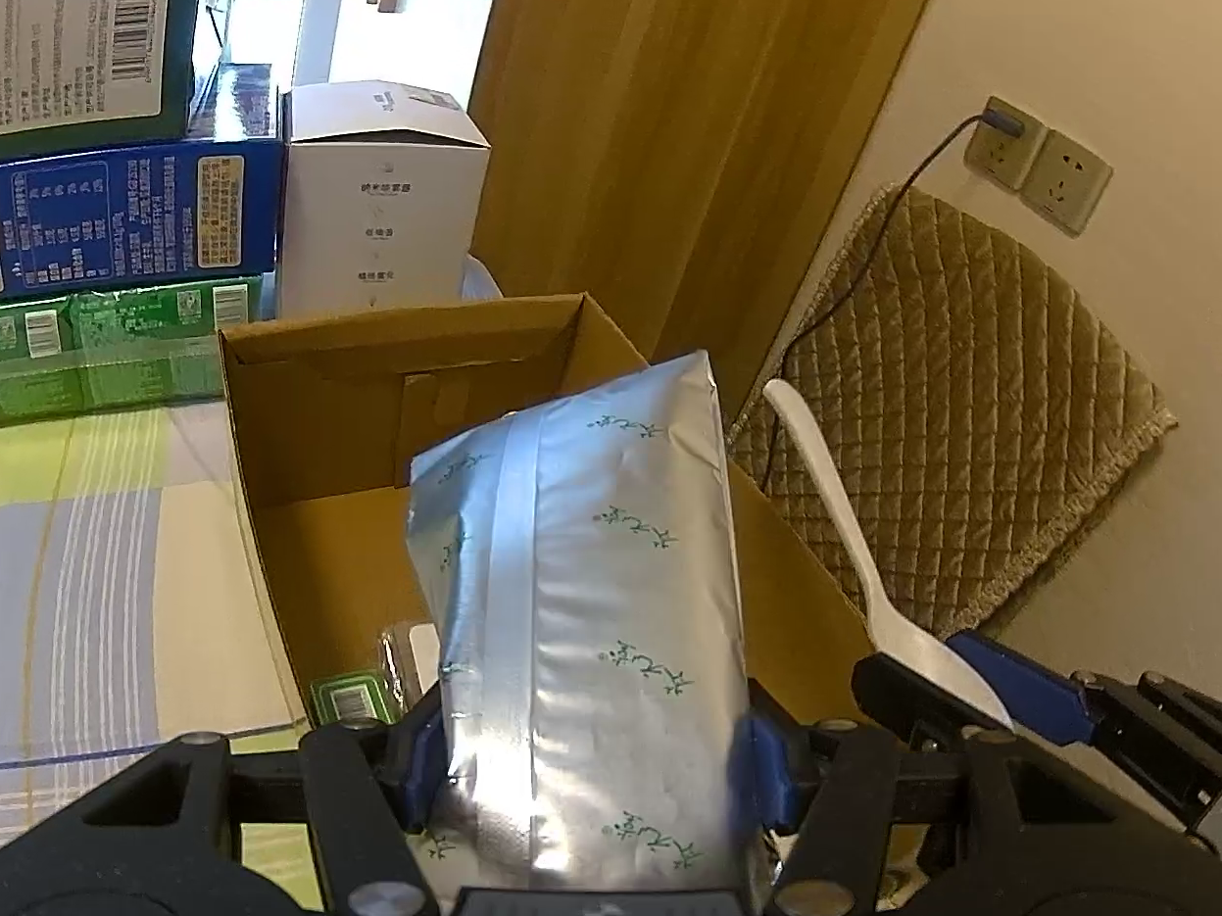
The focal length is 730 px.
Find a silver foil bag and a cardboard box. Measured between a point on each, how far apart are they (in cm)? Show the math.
Silver foil bag: pixel (569, 528), depth ≈ 13.7 cm
Cardboard box: pixel (384, 166), depth ≈ 40.6 cm
Gap across the image ≈ 25.6 cm
Depth gap = 40.6 - 13.7 = 26.9 cm
Straight-line distance = √(gap across the image² + depth gap²) = √(25.6² + 26.9²) = 37.1 cm
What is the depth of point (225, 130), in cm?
34.3
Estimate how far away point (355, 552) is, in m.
0.40
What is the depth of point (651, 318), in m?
0.87
